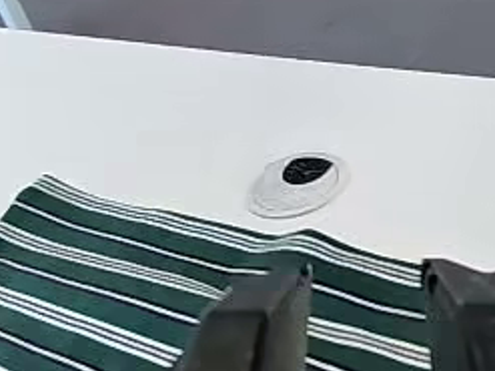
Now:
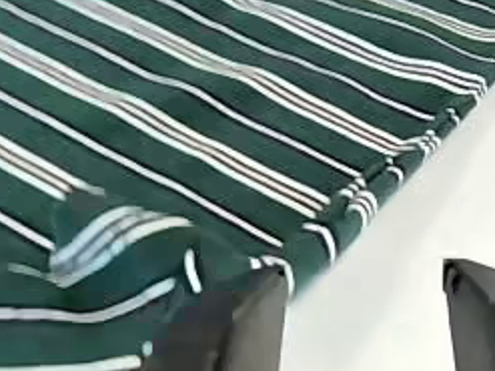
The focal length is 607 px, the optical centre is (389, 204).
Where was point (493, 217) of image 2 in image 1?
out of view
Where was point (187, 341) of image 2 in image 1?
on the gripper
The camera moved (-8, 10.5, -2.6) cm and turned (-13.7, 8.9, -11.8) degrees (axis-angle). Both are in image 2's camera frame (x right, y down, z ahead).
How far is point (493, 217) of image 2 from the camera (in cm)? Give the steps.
Same point in image 1: out of view, so can't triangulate
Estimated depth ≈ 21.7 cm
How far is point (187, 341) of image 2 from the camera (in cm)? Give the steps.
Same point in image 1: it moves with the camera, so can't triangulate
Estimated depth ≈ 7.2 cm
